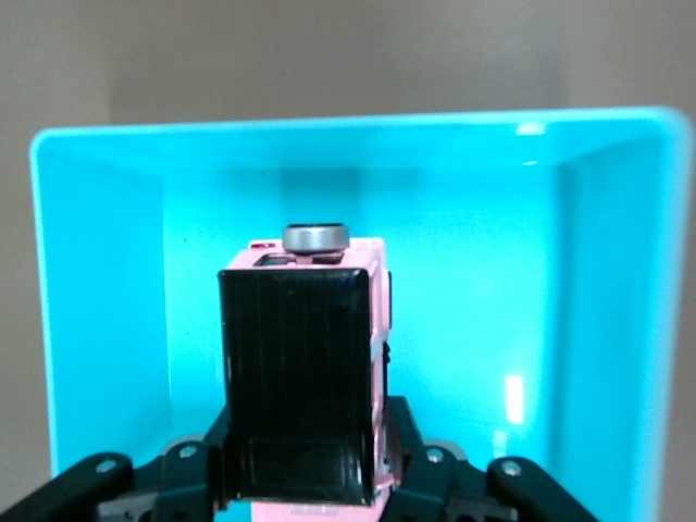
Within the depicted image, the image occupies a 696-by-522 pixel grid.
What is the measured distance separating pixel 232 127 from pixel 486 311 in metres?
0.20

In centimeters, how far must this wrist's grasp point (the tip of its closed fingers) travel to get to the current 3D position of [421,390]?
15.6

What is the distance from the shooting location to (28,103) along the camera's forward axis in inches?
13.75

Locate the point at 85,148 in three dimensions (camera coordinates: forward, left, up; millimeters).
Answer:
(261, 166, 72)

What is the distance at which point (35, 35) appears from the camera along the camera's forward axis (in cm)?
34.2

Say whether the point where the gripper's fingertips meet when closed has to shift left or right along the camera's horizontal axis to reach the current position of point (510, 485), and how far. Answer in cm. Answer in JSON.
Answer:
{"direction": "right", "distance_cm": 4.9}

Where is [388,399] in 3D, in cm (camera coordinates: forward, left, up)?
(14.9, -1.4, -4.9)

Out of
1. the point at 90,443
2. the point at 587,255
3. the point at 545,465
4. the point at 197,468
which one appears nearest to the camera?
the point at 197,468

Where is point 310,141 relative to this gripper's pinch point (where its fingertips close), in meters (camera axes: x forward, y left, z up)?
(0.076, 0.012, 0.129)

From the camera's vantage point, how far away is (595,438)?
0.23 metres

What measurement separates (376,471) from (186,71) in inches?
12.26

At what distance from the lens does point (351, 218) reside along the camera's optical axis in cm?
30.0

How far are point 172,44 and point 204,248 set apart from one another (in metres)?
0.16

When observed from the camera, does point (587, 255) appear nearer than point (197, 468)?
No

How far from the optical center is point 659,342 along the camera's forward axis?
16.9cm

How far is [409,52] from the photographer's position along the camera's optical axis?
11.15 inches

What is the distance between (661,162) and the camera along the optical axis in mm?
166

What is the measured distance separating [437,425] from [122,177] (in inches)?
11.36

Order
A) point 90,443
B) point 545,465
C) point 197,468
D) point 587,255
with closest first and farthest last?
point 197,468
point 587,255
point 90,443
point 545,465

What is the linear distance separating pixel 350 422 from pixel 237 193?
23.4 centimetres

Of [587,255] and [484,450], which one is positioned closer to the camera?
[587,255]

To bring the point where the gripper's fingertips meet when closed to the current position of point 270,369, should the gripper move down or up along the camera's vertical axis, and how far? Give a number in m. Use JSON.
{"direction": "up", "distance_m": 0.029}

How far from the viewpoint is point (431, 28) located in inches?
10.98

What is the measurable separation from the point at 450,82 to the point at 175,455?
0.873 feet

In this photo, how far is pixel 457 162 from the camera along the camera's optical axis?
0.27 metres

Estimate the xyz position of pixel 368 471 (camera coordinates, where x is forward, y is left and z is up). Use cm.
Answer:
(12.5, -0.5, -6.2)

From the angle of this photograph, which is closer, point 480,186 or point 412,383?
point 480,186
